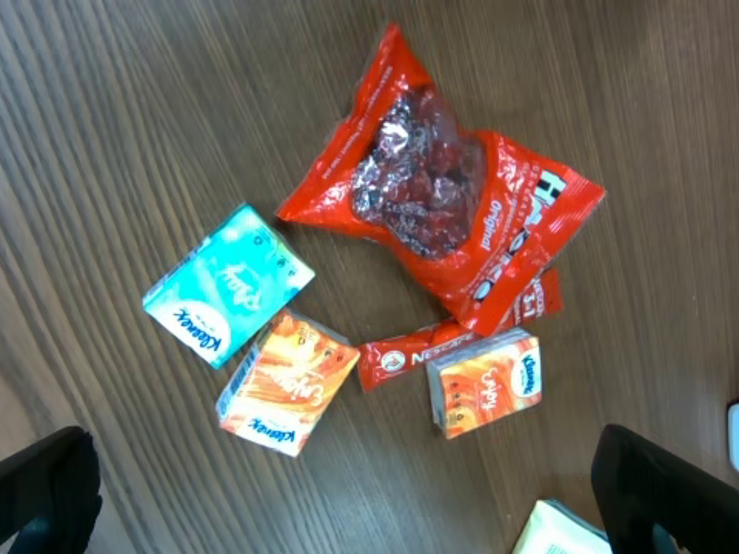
1. Give the 3D distance separating point (x=602, y=454) and point (x=713, y=273).
~39.5 centimetres.
2. Can you tell if point (x=699, y=394) is closer to the camera than point (x=31, y=331)?
No.
3. farther from camera: point (x=713, y=273) than point (x=391, y=205)?
Yes.
